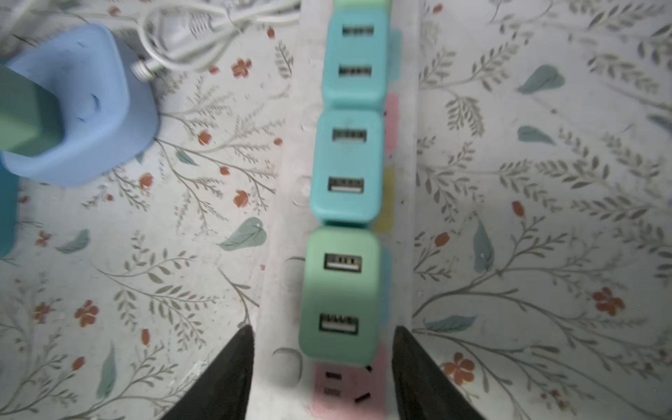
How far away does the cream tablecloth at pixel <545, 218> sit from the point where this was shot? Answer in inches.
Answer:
6 in.
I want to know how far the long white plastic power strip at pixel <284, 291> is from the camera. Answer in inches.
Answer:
5 in.
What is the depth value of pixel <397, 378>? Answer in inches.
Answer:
3 in.
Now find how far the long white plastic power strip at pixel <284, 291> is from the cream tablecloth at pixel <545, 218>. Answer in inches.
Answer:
6 in.
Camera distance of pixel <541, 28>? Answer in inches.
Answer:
7 in.
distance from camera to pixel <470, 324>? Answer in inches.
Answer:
5 in.
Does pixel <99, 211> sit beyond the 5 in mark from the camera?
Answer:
Yes.
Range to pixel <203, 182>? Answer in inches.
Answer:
7 in.
